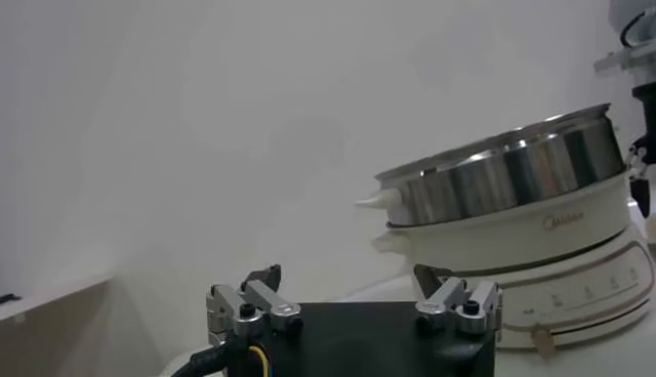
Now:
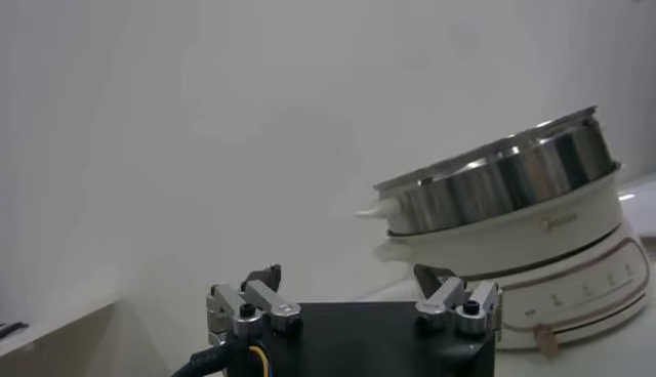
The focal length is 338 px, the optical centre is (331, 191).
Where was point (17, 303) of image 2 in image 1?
[12, 276]
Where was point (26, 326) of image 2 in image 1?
[17, 298]
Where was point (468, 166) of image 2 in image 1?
[473, 158]
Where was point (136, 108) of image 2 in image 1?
[140, 86]
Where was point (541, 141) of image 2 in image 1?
[550, 136]
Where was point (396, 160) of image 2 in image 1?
[400, 154]
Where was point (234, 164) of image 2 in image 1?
[235, 148]
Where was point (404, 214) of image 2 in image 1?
[404, 205]
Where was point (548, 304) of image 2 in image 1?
[548, 304]
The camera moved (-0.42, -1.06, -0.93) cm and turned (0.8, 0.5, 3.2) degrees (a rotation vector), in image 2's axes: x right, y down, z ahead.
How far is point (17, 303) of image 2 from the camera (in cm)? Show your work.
In image 1: (12, 276)
Lens distortion: small
With the camera's turn undone = (12, 276) rotated by (-0.8, -0.5, -3.2) degrees = (11, 300)
Shift in x = 11 − 17 = -6 px, too small to triangulate
Depth ≈ 59.7 cm
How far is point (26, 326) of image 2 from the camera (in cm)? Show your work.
In image 1: (17, 298)
Lens distortion: small
With the camera's turn undone = (17, 298) rotated by (-0.8, -0.5, -3.2) degrees = (17, 322)
Shift in x = 17 − 26 = -9 px, too small to triangulate
Depth ≈ 57.6 cm
